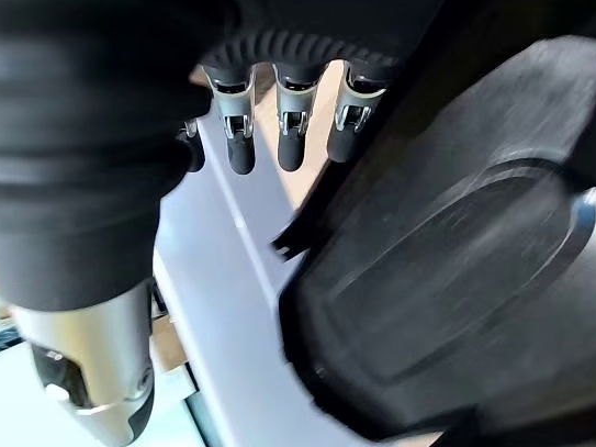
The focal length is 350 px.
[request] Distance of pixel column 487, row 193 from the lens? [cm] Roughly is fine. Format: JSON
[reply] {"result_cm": 18}
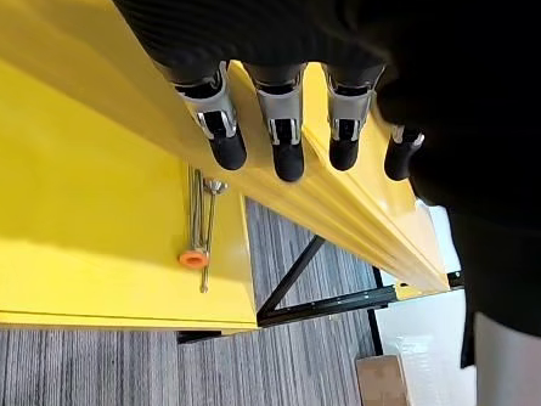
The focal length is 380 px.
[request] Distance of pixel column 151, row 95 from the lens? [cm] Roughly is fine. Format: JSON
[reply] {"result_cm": 14}
